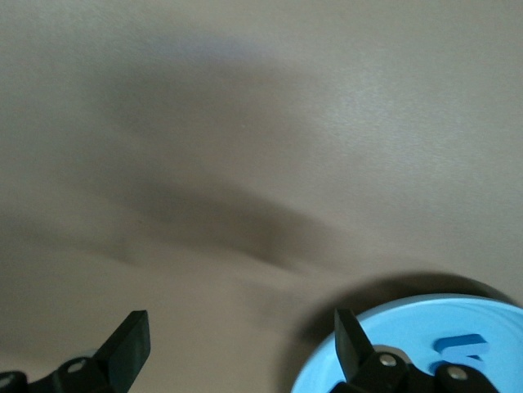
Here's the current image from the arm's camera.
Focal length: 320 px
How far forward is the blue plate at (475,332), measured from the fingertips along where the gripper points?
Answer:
Roughly 1.6 in
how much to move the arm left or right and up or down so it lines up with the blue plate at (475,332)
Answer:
6.0 in to the right / 1.4 in down
